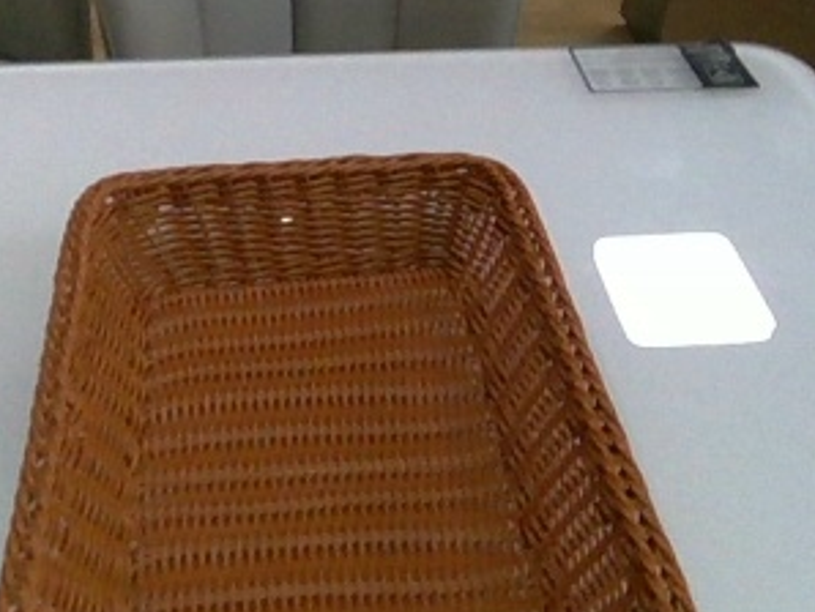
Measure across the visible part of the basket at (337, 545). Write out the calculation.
Physical size ≈ 24.5 cm
Edges: (17, 500), (630, 455)
Apparent size = √((630 - 17)² + (500 - 455)²) = 615 px
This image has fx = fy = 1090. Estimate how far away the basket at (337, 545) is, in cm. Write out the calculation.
Depth = focal length × physical size / apparent size = 1090 × 24.5 / 615 = 43.4 cm
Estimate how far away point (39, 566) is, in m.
0.404
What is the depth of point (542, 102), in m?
0.822
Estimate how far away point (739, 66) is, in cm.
85.8
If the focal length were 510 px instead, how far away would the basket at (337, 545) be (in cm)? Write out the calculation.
Depth = focal length × physical size / apparent size = 510 × 24.5 / 615 = 20.3 cm
